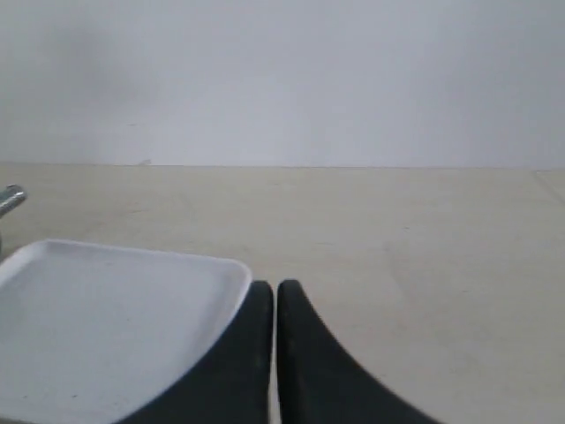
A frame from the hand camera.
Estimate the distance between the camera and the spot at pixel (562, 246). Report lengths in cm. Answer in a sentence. The distance from the camera to the spot at pixel (562, 246) is 48.6cm.
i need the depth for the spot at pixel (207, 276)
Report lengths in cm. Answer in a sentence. The camera sees the spot at pixel (207, 276) at a depth of 44.5cm.
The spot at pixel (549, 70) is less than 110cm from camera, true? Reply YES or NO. YES
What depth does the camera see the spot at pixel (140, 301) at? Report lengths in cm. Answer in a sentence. The camera sees the spot at pixel (140, 301) at a depth of 41.3cm.
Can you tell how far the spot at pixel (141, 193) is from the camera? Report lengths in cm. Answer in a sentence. The range from the camera to the spot at pixel (141, 193) is 60.7cm.
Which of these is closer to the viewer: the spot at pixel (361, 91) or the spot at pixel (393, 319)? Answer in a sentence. Of the spot at pixel (361, 91) and the spot at pixel (393, 319), the shallower in depth is the spot at pixel (393, 319).
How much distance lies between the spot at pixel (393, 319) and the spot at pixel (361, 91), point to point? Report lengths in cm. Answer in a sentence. The spot at pixel (393, 319) and the spot at pixel (361, 91) are 33.5cm apart.
